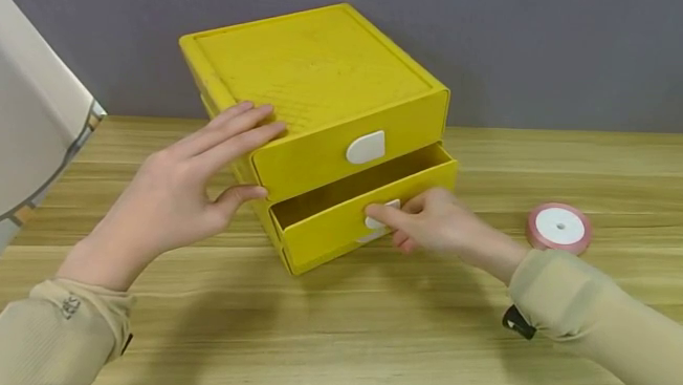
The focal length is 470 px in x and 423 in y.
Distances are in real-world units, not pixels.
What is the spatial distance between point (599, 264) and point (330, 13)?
44.6cm

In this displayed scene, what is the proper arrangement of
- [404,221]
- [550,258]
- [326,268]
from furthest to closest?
[326,268] → [404,221] → [550,258]

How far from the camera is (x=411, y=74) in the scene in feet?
1.444

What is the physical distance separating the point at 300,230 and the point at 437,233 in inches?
4.72

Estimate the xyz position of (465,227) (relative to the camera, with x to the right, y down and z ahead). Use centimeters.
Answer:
(10.3, 3.3, 38.6)

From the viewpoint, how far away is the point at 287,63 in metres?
0.464

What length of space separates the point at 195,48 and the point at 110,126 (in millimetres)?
323

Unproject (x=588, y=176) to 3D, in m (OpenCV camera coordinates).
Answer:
(0.347, -0.023, 0.616)

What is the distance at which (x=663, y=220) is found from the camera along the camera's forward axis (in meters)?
0.548

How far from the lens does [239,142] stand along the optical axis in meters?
0.374

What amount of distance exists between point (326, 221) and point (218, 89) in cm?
15.8

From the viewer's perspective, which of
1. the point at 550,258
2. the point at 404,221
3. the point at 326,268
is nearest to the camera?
the point at 550,258

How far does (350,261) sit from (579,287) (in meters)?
0.289

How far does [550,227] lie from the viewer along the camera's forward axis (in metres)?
0.541

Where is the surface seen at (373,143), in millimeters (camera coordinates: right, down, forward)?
(29, -48, 421)

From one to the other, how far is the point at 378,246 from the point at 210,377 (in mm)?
216

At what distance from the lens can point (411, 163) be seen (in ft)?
1.625

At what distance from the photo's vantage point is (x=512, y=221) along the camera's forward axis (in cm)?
58.1

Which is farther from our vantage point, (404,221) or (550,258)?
(404,221)

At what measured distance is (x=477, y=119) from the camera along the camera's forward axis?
2.253 ft

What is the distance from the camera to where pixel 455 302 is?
512 mm
